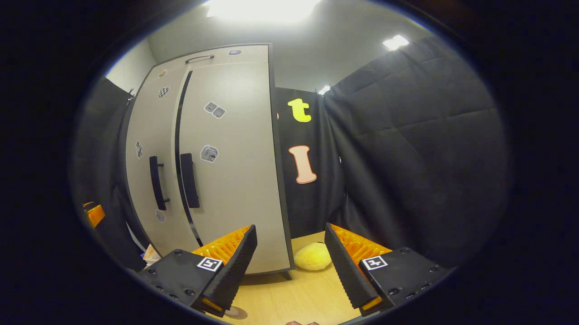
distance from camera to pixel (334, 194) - 42.5 inches
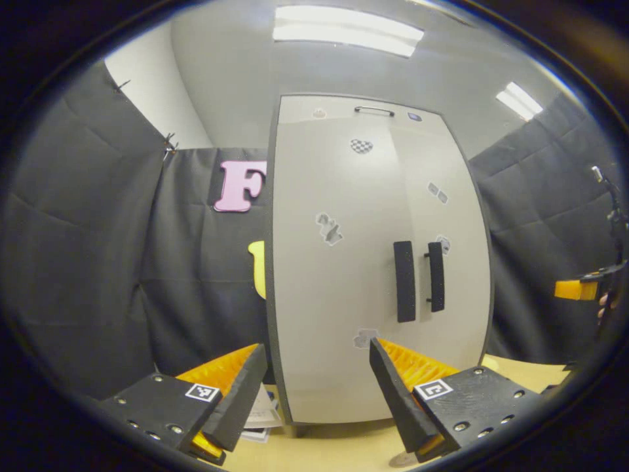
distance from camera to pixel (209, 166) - 37.8 inches
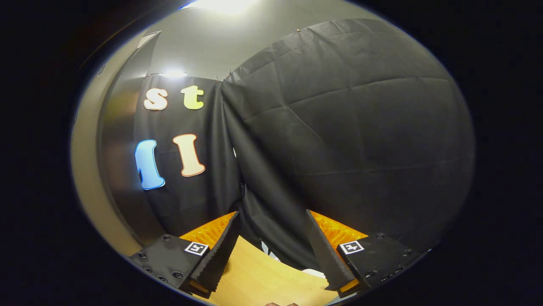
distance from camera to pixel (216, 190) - 33.5 inches
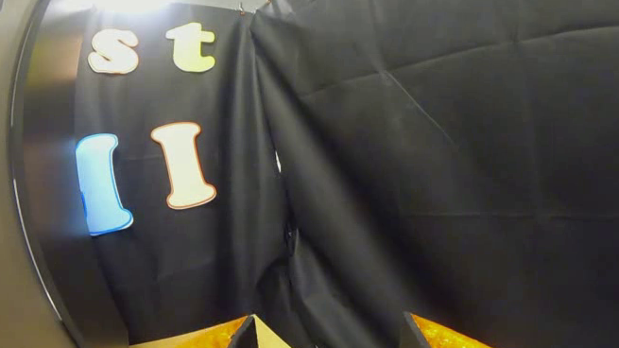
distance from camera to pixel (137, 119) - 32.2 inches
